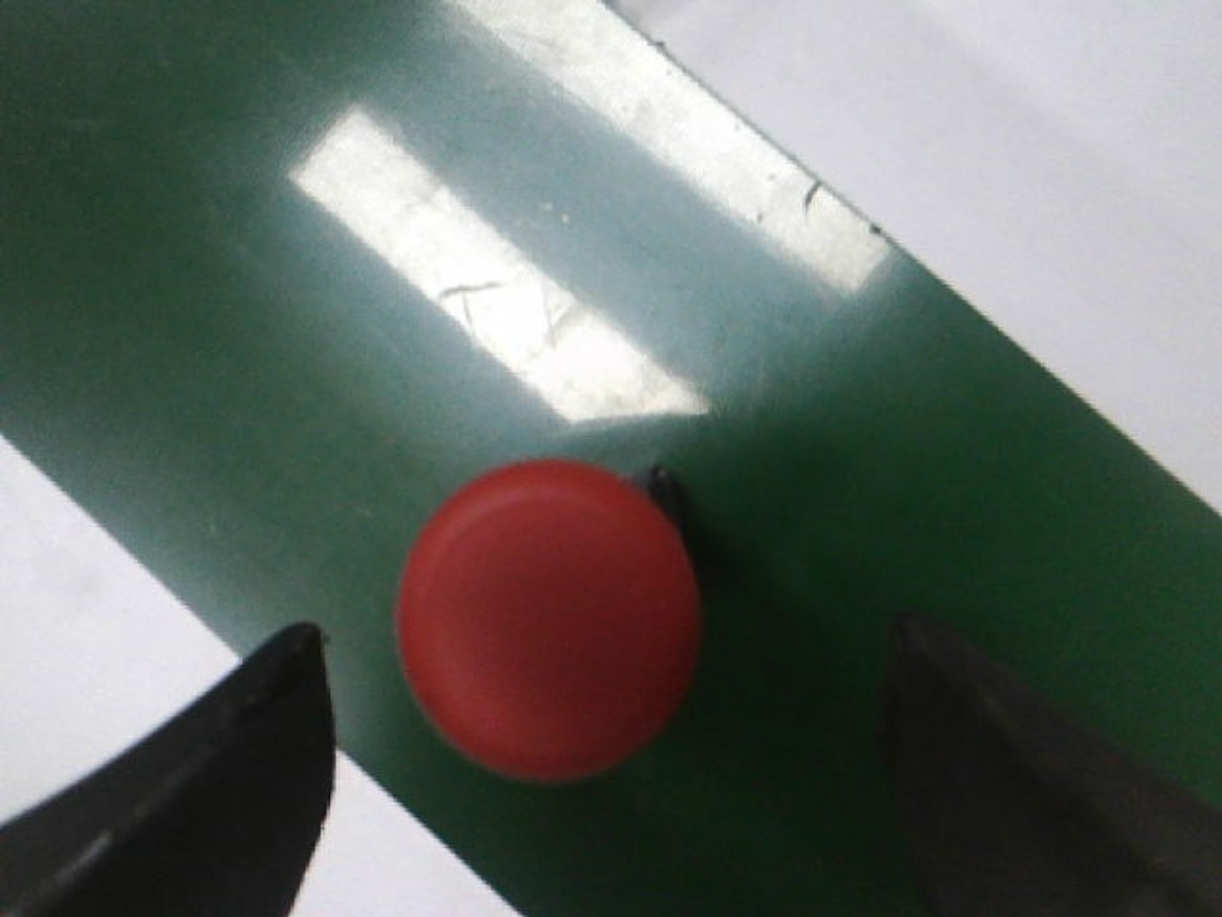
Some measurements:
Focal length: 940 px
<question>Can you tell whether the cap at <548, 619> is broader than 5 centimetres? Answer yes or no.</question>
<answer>no</answer>
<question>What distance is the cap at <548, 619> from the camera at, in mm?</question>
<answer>Estimated at 108 millimetres.</answer>
